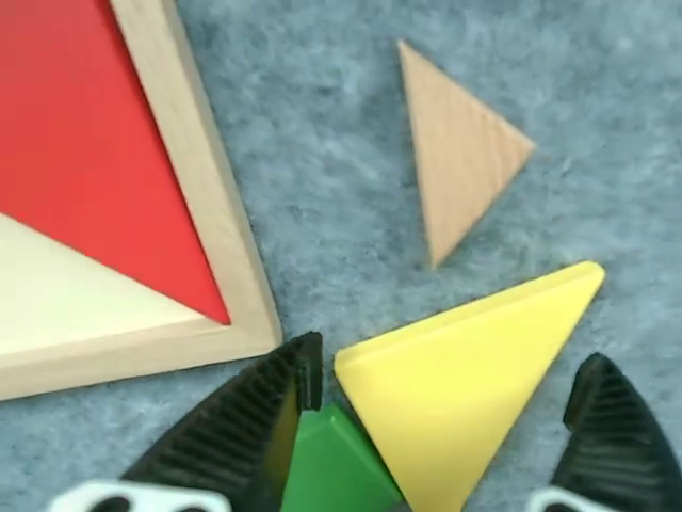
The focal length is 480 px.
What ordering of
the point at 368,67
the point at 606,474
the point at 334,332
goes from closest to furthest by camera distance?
the point at 606,474, the point at 368,67, the point at 334,332

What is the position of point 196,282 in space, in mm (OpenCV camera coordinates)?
(-37, 6, 113)

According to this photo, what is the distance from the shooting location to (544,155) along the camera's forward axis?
0.11 meters

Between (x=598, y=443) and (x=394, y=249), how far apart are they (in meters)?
0.06

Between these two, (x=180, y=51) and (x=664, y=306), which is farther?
(x=664, y=306)

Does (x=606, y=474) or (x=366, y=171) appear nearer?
(x=606, y=474)

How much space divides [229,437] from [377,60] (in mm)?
80

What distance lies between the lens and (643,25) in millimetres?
97

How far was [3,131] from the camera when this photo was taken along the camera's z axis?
101 millimetres

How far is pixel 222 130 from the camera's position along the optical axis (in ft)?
0.36

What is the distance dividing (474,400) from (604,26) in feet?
0.29

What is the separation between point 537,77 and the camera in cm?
10.1

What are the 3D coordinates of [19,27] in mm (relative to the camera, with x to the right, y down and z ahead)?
(-65, -45, 94)

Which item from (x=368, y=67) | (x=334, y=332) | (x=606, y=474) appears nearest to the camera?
(x=606, y=474)

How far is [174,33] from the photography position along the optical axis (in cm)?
9.5

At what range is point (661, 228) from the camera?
0.368 ft

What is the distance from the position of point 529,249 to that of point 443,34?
5.2cm

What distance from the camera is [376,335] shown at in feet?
0.42

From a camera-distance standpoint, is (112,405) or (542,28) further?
(112,405)

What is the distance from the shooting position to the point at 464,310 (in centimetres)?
11.8

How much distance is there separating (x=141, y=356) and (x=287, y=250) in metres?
0.05

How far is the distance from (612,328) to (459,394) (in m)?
0.04

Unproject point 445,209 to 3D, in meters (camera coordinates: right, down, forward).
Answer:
(0.020, -0.010, 0.103)
